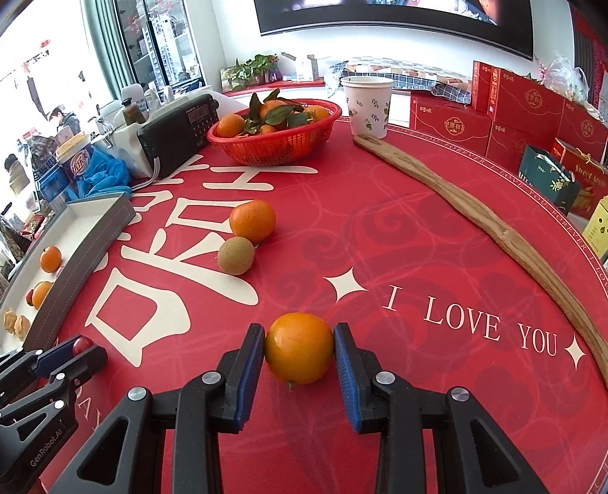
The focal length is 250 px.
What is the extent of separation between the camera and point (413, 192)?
220 millimetres

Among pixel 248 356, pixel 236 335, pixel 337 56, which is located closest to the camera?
pixel 248 356

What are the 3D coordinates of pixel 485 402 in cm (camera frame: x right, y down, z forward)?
(10.0, 8.1, 9.0)

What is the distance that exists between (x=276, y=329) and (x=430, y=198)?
187 millimetres

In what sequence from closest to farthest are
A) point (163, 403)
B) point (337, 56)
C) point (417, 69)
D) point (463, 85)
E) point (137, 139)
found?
point (163, 403)
point (137, 139)
point (463, 85)
point (417, 69)
point (337, 56)

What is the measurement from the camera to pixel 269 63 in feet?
4.832

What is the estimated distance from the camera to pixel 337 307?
0.484 feet

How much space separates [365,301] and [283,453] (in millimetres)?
99

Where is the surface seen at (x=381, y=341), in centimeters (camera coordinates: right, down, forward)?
(4.4, 5.2, 12.8)

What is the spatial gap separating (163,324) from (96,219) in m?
0.269

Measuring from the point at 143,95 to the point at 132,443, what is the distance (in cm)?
43.0

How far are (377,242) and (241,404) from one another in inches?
5.79

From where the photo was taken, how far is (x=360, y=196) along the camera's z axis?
22.3 centimetres

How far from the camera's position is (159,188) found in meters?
0.305

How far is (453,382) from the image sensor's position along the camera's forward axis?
4.06 inches

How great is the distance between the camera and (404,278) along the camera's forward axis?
6.11 inches

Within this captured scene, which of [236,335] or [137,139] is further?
[137,139]

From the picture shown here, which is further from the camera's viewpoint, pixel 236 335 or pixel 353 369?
pixel 236 335

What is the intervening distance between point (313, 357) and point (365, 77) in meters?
0.364

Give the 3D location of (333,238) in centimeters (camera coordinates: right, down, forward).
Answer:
(2.2, -0.7, 18.9)

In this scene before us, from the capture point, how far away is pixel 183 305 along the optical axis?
6.38 inches

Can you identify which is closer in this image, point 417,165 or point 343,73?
point 417,165

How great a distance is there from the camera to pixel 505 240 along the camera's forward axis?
0.155 meters
